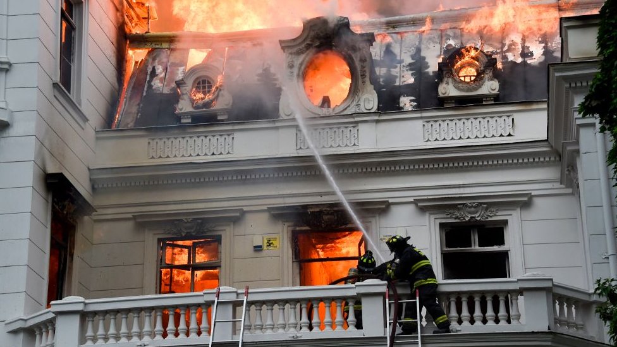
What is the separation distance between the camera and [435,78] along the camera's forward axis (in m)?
25.5

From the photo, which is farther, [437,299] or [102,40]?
[102,40]

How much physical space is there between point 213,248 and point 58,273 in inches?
130

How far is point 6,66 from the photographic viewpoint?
21.5 metres

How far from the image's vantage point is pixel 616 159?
1680 cm

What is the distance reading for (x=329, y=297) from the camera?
1822cm

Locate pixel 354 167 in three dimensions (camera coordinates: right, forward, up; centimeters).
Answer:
(91, 2397, 13)

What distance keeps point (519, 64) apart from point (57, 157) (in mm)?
9824

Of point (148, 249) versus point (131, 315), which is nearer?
point (131, 315)

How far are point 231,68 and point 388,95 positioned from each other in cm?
370

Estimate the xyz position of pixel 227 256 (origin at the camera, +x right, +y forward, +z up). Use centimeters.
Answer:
(-161, 2380, -165)

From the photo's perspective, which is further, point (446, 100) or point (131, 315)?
point (446, 100)

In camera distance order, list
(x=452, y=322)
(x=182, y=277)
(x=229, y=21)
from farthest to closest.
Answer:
(x=229, y=21) > (x=182, y=277) > (x=452, y=322)

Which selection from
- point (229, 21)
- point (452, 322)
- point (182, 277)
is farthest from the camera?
point (229, 21)

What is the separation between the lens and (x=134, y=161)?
24891mm

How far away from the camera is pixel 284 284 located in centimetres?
2320

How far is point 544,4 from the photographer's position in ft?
86.9

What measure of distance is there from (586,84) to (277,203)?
6.96m

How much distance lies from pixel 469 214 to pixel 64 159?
7.84 m

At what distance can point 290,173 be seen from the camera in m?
24.2

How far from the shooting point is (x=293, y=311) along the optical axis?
18578 millimetres

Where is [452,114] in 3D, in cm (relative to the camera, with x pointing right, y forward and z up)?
(291, 2422, 119)

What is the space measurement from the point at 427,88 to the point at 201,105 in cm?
483
